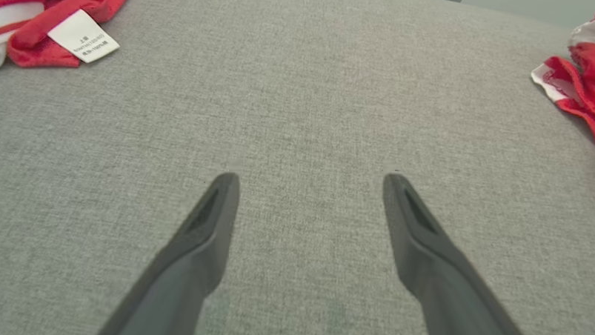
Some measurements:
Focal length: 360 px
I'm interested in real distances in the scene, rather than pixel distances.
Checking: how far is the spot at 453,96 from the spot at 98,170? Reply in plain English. The 3D distance between the spot at 453,96 and the spot at 98,170 comes to 207 mm.
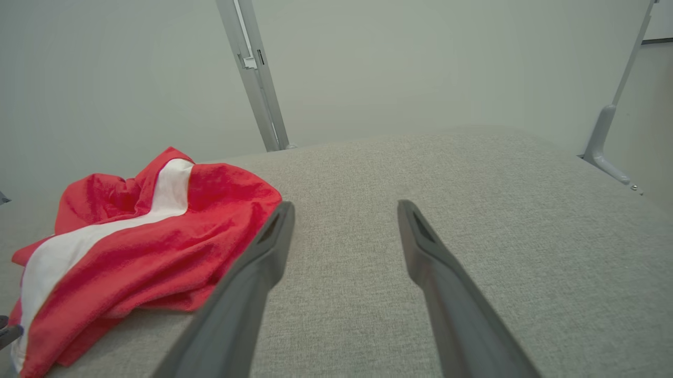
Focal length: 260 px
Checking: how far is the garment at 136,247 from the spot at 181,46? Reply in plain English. The 3D distance between the garment at 136,247 and the spot at 181,46 comes to 570 mm.
